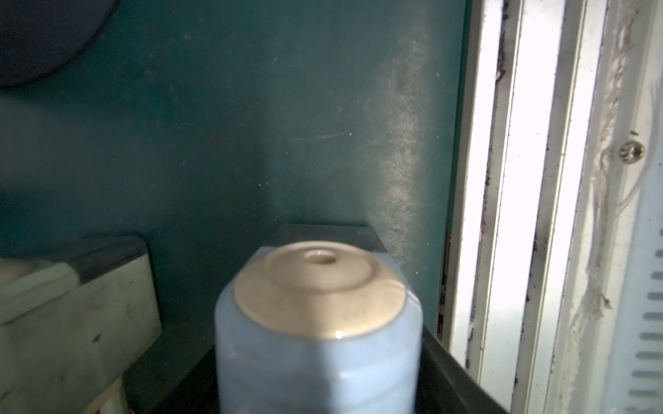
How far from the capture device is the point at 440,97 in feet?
0.40

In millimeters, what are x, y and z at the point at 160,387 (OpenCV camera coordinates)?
(-106, 111, 147)

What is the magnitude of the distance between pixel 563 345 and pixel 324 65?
198 millimetres

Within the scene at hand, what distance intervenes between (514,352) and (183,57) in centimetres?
24.0

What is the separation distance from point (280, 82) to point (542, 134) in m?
0.14

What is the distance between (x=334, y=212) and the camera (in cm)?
12.9

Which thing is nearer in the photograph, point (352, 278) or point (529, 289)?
point (352, 278)

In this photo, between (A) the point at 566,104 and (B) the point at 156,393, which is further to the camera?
(B) the point at 156,393

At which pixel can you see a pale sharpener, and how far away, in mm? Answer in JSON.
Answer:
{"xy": [320, 323], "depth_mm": 58}

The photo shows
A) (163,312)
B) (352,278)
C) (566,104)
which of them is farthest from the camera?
(163,312)

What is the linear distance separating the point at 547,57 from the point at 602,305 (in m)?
0.13

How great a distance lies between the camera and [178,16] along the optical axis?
11.9 centimetres

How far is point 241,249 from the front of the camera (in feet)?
0.44

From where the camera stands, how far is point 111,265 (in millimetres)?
110

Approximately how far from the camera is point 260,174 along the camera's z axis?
0.419 ft

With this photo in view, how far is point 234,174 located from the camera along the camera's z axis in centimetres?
12.8

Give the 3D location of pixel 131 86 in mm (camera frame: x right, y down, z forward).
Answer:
(-105, -57, 124)

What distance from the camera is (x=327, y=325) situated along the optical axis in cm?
5.8
